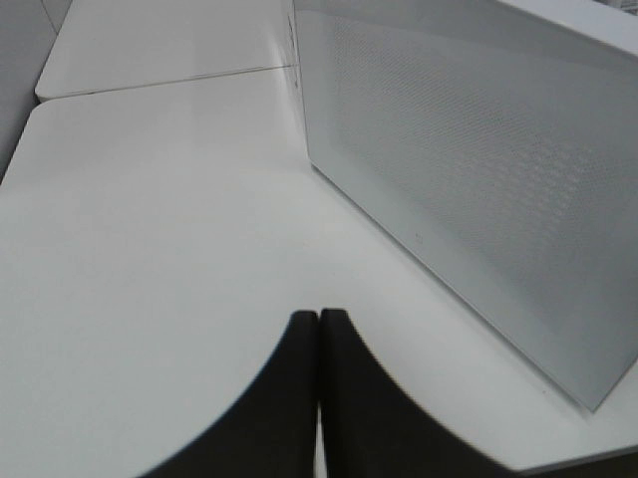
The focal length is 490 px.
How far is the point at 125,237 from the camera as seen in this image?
20.38 inches

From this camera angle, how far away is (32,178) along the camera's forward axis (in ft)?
1.951

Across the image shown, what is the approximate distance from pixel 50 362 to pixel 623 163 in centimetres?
44.3

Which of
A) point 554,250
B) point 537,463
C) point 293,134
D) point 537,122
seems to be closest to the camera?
point 537,122

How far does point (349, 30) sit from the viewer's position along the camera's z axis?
0.384 metres

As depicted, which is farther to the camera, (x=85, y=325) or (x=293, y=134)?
(x=293, y=134)

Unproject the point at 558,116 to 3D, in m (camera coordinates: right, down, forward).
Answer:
(0.125, -0.053, 0.258)

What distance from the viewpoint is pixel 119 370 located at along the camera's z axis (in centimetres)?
41.3

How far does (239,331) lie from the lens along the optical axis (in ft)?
1.409

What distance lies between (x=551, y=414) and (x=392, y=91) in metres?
0.266

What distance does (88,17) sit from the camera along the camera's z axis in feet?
2.948

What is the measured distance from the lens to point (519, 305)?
36.3cm

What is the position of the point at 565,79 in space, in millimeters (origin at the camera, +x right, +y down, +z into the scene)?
(122, -68, 244)

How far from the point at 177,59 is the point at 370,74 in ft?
1.586

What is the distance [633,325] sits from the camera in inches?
11.06

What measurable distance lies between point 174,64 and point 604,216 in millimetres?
665

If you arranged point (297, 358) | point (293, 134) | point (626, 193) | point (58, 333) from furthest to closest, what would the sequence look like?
point (293, 134) → point (58, 333) → point (626, 193) → point (297, 358)

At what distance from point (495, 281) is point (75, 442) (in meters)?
0.340

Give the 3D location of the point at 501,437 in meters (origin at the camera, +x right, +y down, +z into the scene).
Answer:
(0.132, 0.158, 0.355)

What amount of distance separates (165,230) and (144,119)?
21.9 centimetres

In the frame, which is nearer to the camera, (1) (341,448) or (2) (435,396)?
(1) (341,448)

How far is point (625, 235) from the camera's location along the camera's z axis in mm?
258

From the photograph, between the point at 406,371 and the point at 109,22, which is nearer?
the point at 406,371
